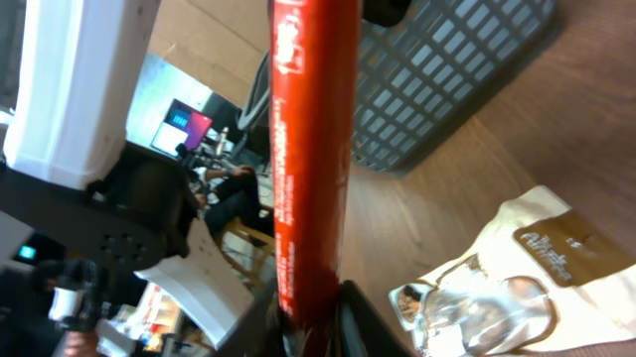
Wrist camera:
(1) Would you say the spot at pixel (135, 322) or the spot at pixel (487, 323) is farther from the camera? Answer in JSON.
Solution: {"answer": "spot at pixel (135, 322)"}
(2) What's the camera depth reading for the spot at pixel (130, 319), in metres? No need to be exact. Answer in JSON.
Solution: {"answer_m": 1.8}
(3) Depth of the spot at pixel (230, 221) from the viewer, in metres? No need to be exact. Answer in JSON.
Solution: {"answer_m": 2.1}
(4) please estimate depth for the spot at pixel (234, 242)
I need it in metres. No need to be exact. Answer in JSON.
Solution: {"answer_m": 2.6}
(5) What's the depth of the spot at pixel (254, 223) in this frame, in metres? No need to be exact. Answer in JSON.
Solution: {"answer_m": 2.2}
(6) Could you estimate how far the spot at pixel (108, 48) is from the camera, in metres? No need to be exact. Answer in JSON.
Solution: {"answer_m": 0.2}
(7) Give the 3D distance separating the spot at pixel (130, 319) and the spot at pixel (254, 223). I need it in metres. No need to be exact. Answer in JSON.
Solution: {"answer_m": 0.9}
